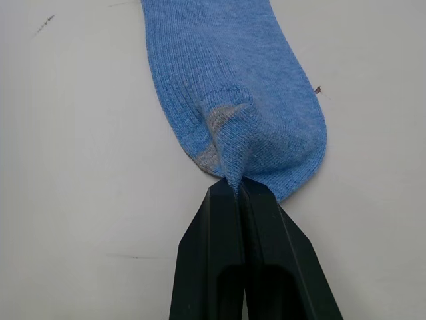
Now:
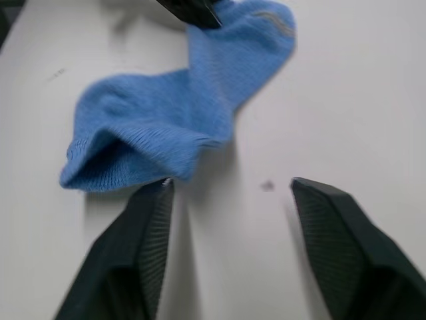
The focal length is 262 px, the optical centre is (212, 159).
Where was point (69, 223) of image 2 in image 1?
[134, 165]
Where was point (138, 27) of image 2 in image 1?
out of view
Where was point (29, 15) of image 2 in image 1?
out of view
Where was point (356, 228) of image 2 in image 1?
on the gripper
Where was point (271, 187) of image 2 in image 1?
[319, 88]
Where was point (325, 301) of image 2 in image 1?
on the gripper
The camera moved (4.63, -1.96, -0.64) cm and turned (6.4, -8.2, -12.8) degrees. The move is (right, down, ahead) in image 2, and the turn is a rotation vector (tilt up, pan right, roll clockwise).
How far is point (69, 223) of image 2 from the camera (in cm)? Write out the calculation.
Same point in image 1: (134, 165)
Lens distortion: small
With the camera's turn undone = (134, 165) rotated by (-6.4, 8.2, 12.8) degrees = (170, 181)
Shift in x = 170 - 69 = 101 px
Pixels from centre = 170 - 212 = -42 px
Depth = (focal length * move right - pixels from centre * move ahead) / shift = (262 * 4.63 - (-42) * (-0.64)) / 101 = (1213.06 - 26.88) / 101 = 1186.18 / 101 = 11.7 cm
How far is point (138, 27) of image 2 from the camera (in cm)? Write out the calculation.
Same point in image 1: out of view, so can't triangulate
Depth ~ 19.8 cm
